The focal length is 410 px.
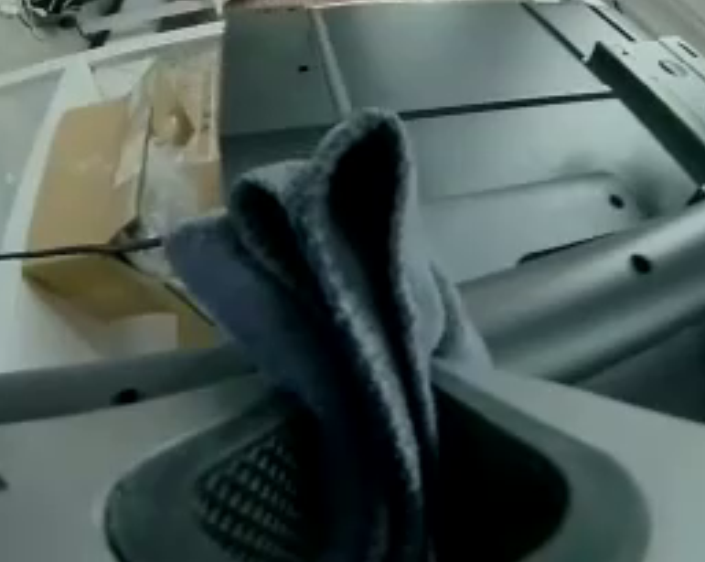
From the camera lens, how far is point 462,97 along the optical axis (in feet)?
1.23

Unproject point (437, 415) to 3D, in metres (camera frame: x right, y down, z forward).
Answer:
(0.019, 0.031, 0.096)

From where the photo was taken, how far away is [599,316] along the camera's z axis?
14.0 cm

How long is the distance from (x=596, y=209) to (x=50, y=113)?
894 millimetres

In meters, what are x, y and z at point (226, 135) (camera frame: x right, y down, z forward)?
(-0.100, -0.108, 0.302)

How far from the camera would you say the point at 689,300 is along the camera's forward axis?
14.5 centimetres

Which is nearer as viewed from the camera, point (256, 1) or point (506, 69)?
point (506, 69)

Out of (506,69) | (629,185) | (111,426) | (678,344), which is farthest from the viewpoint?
(506,69)

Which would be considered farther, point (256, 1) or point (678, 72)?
point (256, 1)

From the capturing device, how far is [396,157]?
3.13 inches

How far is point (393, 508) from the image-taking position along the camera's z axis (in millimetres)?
92

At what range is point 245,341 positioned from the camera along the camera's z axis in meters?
0.09

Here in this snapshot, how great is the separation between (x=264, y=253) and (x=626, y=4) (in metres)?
2.54

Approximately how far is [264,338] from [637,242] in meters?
0.14

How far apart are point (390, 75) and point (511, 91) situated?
0.427ft

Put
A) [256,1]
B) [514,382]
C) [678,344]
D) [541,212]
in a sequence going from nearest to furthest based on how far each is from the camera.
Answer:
[514,382], [678,344], [541,212], [256,1]

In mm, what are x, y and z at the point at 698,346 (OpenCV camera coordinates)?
(210, 53, 217)

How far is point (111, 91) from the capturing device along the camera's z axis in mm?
795

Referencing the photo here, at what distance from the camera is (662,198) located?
299 mm

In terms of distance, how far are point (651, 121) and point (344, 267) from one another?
1.050 feet

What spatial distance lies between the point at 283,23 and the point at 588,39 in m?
0.41

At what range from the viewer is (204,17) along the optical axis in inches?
69.93

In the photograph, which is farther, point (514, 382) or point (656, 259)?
point (656, 259)
